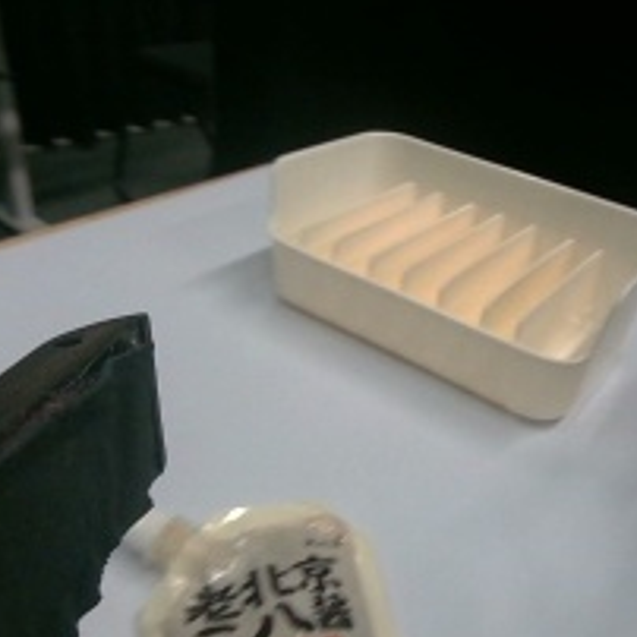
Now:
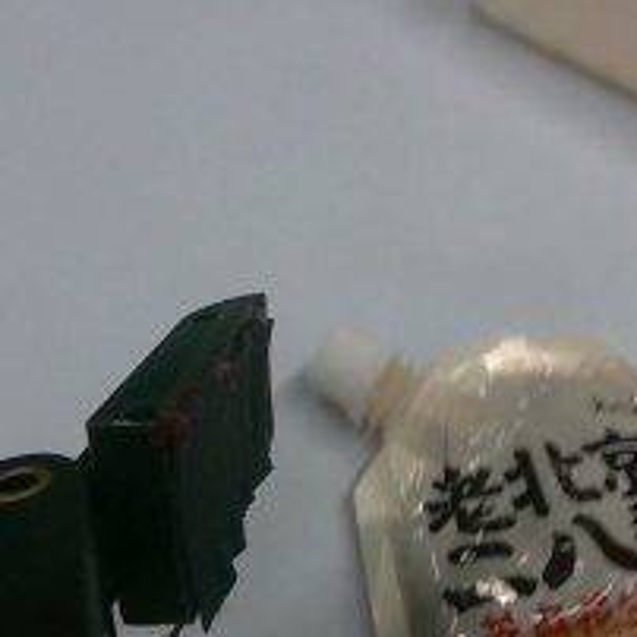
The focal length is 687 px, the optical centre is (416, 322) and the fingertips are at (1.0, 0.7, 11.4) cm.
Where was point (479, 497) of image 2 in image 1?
[223, 601]
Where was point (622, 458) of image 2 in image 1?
[316, 570]
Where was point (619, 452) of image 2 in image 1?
[314, 567]
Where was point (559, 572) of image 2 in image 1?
[262, 636]
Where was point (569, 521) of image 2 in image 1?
[272, 607]
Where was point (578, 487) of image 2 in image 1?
[282, 587]
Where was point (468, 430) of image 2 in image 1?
[221, 562]
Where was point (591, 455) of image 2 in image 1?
[295, 569]
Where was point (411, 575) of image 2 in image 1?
out of view
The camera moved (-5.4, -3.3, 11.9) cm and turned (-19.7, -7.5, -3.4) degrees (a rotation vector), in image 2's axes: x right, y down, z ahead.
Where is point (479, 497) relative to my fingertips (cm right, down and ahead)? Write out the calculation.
In image 1: (223, 601)
Lens distortion: small
Without the rotation = (223, 601) rotated by (19.7, 7.5, 3.4) degrees = (320, 339)
Parallax in x = 320 - 479 = -159 px
Pixels from centre = 320 - 416 = -96 px
Depth = (focal length * move right - pixels from centre * move ahead) / parallax = (687 * (-5.4) - (-96) * 11.9) / (-159) = (-3709.8 - (-1142.4)) / (-159) = -2567.4 / (-159) = 16.1 cm
Right of the camera = (x - centre x) * depth / focal length = (479 - 416) * 16.1 / 687 = 1.5 cm
Down from the camera = (y - centre y) * depth / focal length = (497 - 322) * 16.1 / 687 = 4.1 cm
Offset = (right, down, depth) - fingertips = (1.5, 4.1, 16.1) - (1.0, 0.7, 11.4) = (0.5, 3.4, 4.7) cm
Would closing now pinch that exact spot? no
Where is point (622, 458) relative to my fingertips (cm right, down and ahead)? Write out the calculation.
In image 1: (316, 570)
Lens distortion: small
Without the rotation = (316, 570) rotated by (19.7, 7.5, 3.4) degrees = (404, 319)
Parallax in x = 404 - 622 = -218 px
Pixels from centre = 404 - 416 = -12 px
Depth = (focal length * move right - pixels from centre * move ahead) / parallax = (687 * (-5.4) - (-12) * 11.9) / (-218) = (-3709.8 - (-142.8)) / (-218) = -3567 / (-218) = 16.4 cm
Right of the camera = (x - centre x) * depth / focal length = (622 - 416) * 16.4 / 687 = 4.9 cm
Down from the camera = (y - centre y) * depth / focal length = (458 - 322) * 16.4 / 687 = 3.2 cm
Offset = (right, down, depth) - fingertips = (4.9, 3.2, 16.4) - (1.0, 0.7, 11.4) = (3.9, 2.5, 5.0) cm
Would closing now pinch that exact spot? no
